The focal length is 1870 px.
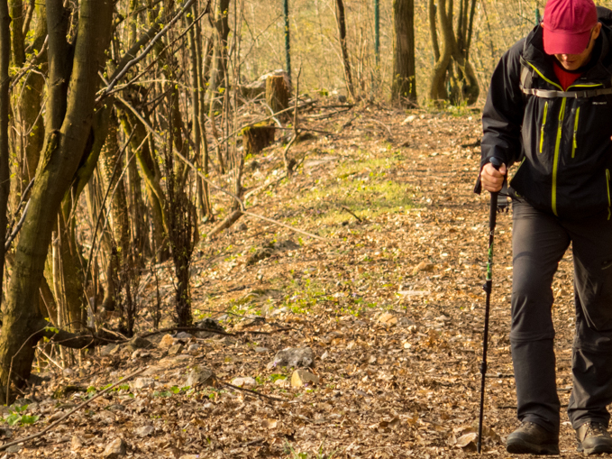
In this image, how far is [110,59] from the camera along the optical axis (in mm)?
15866

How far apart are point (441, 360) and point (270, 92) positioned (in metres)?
21.8

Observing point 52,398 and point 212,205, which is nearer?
point 52,398

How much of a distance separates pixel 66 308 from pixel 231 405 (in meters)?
5.60

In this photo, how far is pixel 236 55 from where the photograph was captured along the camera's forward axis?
24660mm

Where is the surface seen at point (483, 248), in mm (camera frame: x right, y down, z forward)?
(1886, 201, 19937)

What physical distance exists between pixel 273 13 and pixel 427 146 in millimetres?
14594

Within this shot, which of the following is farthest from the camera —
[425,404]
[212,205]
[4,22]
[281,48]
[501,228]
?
[281,48]

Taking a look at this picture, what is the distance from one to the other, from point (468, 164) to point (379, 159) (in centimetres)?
183

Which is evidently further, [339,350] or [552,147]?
[339,350]

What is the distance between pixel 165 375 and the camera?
12450 millimetres

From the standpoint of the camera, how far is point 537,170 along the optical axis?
8.73 meters

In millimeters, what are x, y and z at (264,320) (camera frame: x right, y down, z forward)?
(-336, 736, 15150)

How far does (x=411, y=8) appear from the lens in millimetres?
39997

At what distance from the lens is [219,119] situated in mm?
34712

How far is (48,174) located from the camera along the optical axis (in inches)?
544

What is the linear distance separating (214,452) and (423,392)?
7.93ft

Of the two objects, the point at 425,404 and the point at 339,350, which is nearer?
the point at 425,404

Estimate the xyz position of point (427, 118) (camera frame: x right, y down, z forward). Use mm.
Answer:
(2503, -2282, 38579)

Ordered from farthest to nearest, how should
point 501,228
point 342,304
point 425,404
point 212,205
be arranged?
point 212,205 > point 501,228 > point 342,304 > point 425,404

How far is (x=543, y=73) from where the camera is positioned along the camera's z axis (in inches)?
338

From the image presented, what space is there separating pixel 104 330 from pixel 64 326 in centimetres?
151

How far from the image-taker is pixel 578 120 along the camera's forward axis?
8.57 metres
